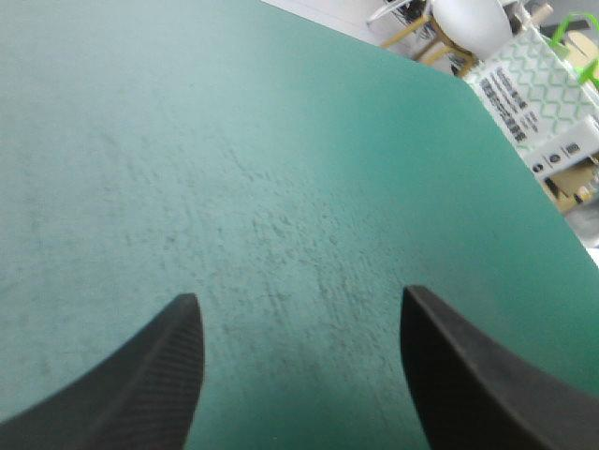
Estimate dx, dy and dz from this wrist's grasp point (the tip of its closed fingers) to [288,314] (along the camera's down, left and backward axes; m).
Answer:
(0.047, 0.006, -0.201)

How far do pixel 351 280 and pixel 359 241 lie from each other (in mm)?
49

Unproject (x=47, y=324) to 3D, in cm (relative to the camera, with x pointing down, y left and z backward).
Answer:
(6.0, 12.2, -22.9)

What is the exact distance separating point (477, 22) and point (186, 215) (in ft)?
10.06

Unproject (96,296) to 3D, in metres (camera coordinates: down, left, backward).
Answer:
(0.051, 0.107, -0.251)

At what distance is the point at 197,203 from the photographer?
32.8cm

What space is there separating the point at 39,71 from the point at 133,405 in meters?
0.30

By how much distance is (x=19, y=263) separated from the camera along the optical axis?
237 millimetres

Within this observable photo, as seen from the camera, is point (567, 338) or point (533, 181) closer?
point (567, 338)

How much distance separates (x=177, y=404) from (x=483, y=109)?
917mm

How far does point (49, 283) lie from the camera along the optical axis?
0.788 feet

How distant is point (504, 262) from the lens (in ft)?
1.87

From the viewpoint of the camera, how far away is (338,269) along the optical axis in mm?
378

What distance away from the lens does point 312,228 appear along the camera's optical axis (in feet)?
1.27

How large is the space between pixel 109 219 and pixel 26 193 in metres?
0.04

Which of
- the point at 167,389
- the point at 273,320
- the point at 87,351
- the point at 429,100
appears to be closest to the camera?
the point at 167,389

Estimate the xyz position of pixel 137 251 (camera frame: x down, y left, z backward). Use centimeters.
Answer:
(3.0, 9.5, -28.0)

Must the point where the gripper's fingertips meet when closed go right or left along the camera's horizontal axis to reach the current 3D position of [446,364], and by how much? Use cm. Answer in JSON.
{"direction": "right", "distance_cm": 2.7}

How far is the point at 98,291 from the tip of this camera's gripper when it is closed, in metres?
0.17

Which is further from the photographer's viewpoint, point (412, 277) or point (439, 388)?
point (412, 277)

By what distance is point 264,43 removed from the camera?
1.705 feet

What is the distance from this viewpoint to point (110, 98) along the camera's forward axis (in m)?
0.34

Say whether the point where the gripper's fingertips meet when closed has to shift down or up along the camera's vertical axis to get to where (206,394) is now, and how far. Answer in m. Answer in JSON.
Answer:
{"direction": "down", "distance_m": 0.074}

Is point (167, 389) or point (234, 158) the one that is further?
point (234, 158)

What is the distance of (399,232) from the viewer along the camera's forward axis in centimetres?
46.5

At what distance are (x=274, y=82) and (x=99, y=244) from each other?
28.1 cm

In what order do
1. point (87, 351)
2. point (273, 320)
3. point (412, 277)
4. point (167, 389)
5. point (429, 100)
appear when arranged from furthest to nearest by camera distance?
point (429, 100), point (412, 277), point (273, 320), point (87, 351), point (167, 389)
